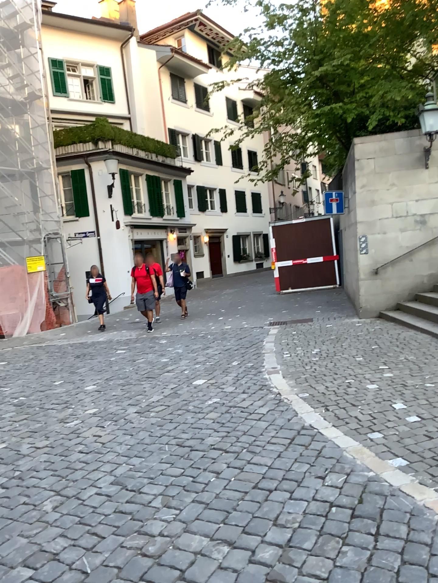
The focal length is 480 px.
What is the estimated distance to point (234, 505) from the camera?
2746mm

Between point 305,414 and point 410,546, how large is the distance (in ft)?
6.36

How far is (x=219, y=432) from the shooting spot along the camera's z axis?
394 centimetres

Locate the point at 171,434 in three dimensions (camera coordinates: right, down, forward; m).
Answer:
(-0.38, 1.23, 3.96)

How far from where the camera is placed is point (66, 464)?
352cm

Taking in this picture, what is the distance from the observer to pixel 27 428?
14.4 feet

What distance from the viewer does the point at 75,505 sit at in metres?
2.90

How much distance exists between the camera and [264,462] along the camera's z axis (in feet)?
10.8

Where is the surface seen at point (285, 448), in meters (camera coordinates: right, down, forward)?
(0.49, 1.18, 3.50)

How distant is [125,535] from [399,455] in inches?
71.4

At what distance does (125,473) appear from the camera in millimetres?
3291

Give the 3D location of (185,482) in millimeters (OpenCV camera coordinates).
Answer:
(-211, 1258, 3082)

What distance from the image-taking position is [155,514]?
107 inches

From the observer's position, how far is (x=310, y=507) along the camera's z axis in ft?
8.70
